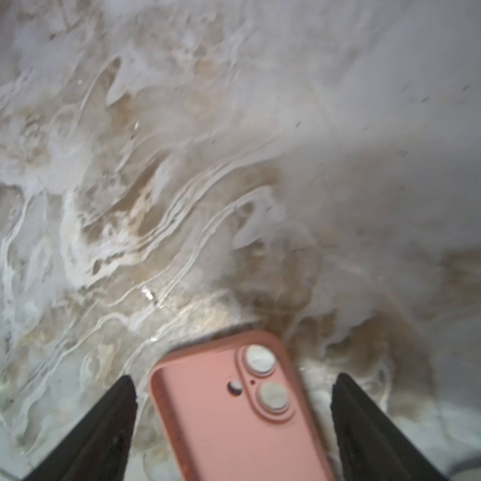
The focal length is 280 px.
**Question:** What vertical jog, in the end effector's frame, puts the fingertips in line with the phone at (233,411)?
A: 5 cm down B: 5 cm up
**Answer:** A

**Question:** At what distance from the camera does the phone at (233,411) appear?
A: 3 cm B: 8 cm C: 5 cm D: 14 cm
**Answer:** D

